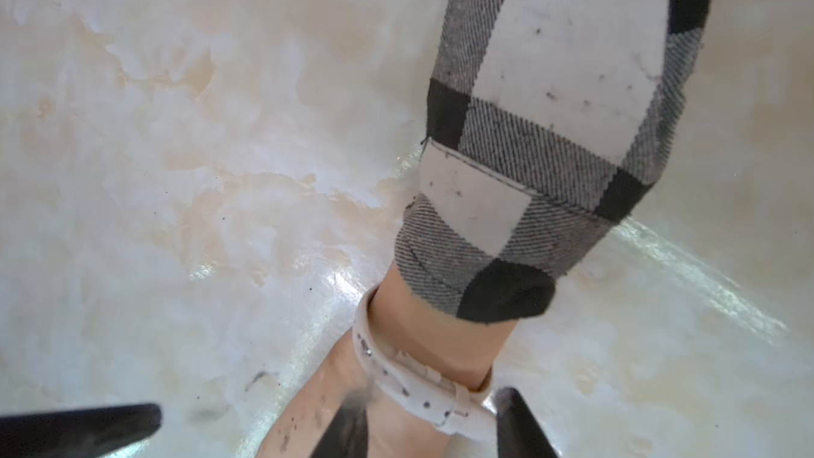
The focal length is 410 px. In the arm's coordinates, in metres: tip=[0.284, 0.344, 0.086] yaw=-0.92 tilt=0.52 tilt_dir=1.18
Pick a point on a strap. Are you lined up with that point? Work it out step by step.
Strap: at (442, 408)
Where the gripper would land: (448, 375)
Gap right in the picture ≈ -0.002 m
Gap up in the picture ≈ -0.009 m
Picture right, in the arm's axes = (cos(yaw), sin(yaw)) = (cos(-0.92), sin(-0.92)) = (0.606, -0.796)
Picture up, in the arm's axes = (-sin(yaw), cos(yaw)) = (0.796, 0.606)
Move = gap right × picture right + gap up × picture up = -0.002 × (0.606, -0.796) + (-0.009) × (0.796, 0.606) = (-0.008, -0.004) m
New position = tip + move = (0.284, 0.344) + (-0.008, -0.004) = (0.276, 0.340) m
Length of the move = √((-0.008)² + (-0.004)²) = 0.009 m
Lined up (within 0.02 m)? 0.009 < 0.02, so yes
